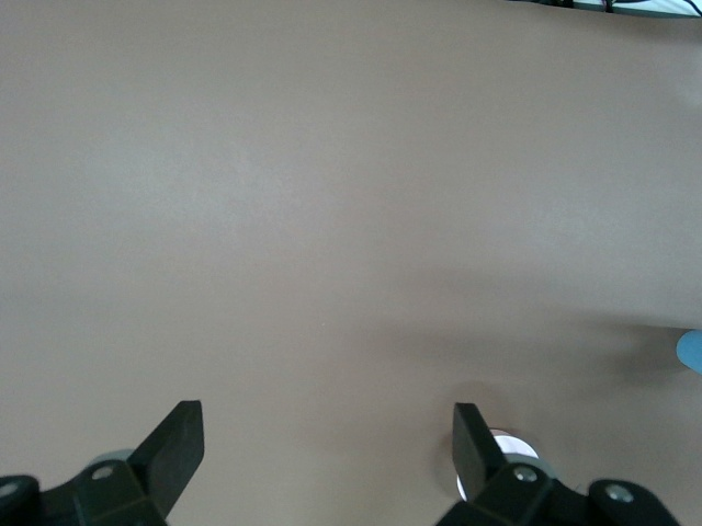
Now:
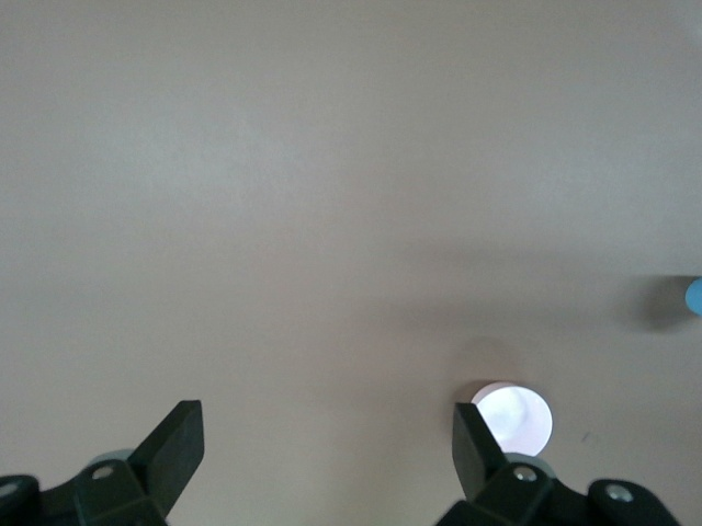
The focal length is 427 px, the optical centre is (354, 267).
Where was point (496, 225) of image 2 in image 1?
[489, 270]
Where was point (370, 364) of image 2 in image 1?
[358, 405]
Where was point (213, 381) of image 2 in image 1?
hidden
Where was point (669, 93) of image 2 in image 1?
[659, 150]
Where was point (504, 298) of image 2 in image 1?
[495, 343]
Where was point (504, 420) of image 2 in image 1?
hidden
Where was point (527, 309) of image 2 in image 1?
[518, 355]
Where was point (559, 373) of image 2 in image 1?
[550, 422]
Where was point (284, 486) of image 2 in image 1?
out of view
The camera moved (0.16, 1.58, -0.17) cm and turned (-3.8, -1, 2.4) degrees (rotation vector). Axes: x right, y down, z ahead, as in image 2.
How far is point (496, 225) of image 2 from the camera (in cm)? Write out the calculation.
Same point in image 1: (489, 270)
Lens distortion: small
With the camera's turn undone = (489, 270) rotated by (3.8, 1, -2.4) degrees = (497, 236)
Parallax in y = 236 - 225 = 11 px
Pixels from centre = 236 - 267 = -31 px
Depth = (focal length * move down - pixels from centre * move ahead) / parallax = (427 * 1.58 - (-31) * (-0.17)) / 11 = (674.66 - 5.27) / 11 = 669.39 / 11 = 60.9 cm
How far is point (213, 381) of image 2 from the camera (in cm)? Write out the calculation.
Same point in image 1: hidden, so can't triangulate
Depth by eye ~ 63.6 cm
